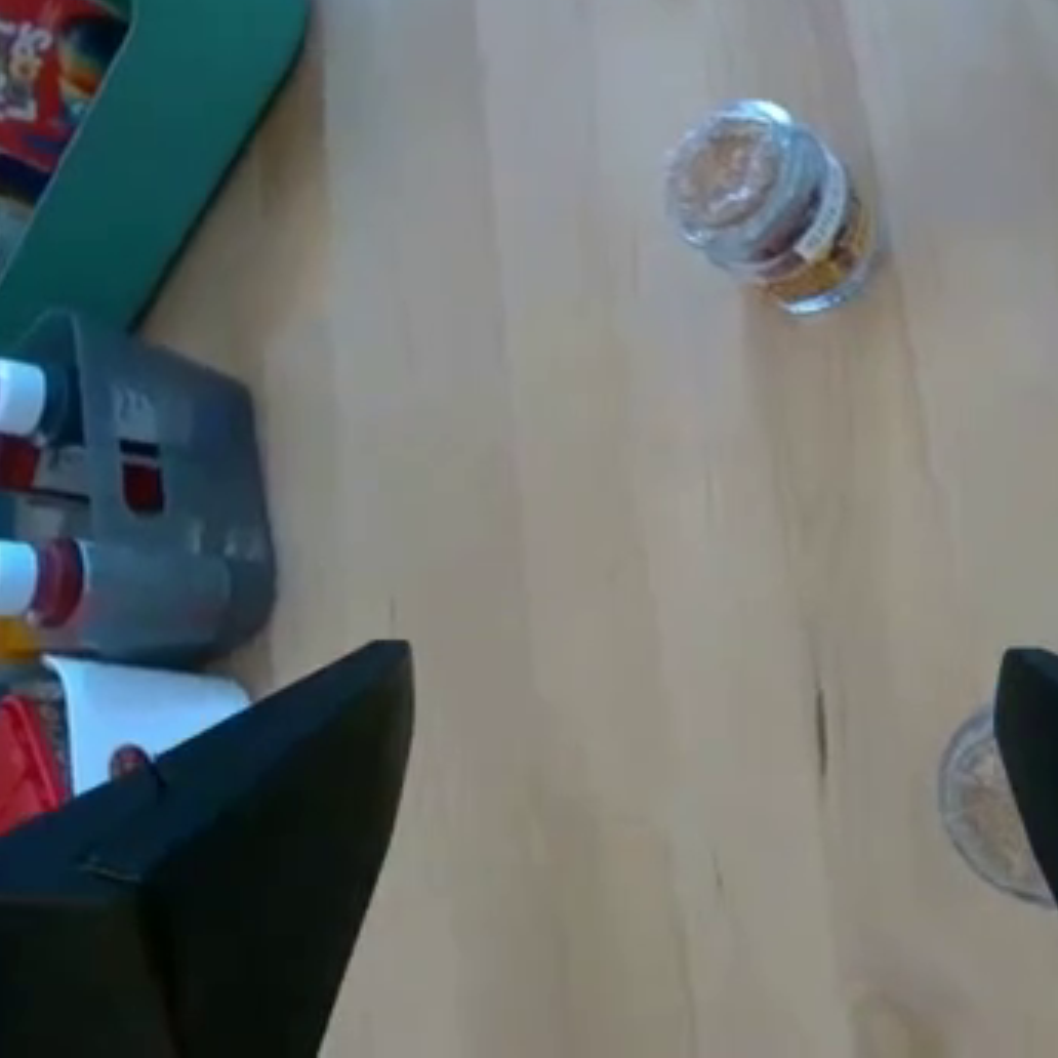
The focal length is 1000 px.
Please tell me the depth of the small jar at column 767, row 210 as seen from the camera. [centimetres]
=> 24.1 centimetres
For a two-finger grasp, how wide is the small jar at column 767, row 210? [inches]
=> 1.5 inches
